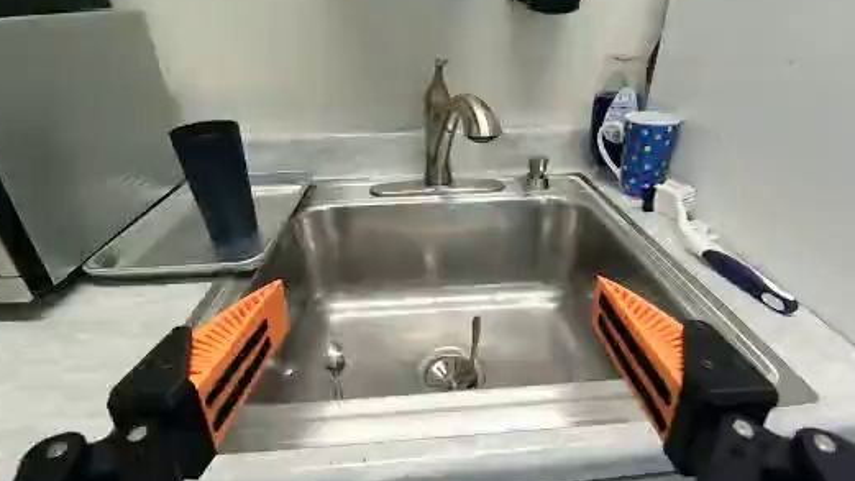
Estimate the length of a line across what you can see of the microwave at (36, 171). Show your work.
Actual span ~ 31.0 cm
Edge pixels: (31, 16), (41, 293)
Span in pixels = sqrt((41 - 31)**2 + (293 - 16)**2) = 277 px
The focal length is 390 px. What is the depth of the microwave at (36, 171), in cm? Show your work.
Depth = focal length * actual span / span in pixels = 390 * 31.0 / 277 = 43.6 cm
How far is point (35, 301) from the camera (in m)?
0.467
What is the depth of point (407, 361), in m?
0.652
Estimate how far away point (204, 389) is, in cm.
11.9
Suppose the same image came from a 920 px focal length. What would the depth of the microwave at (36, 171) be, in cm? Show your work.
Depth = focal length * actual span / span in pixels = 920 * 31.0 / 277 = 103.0 cm
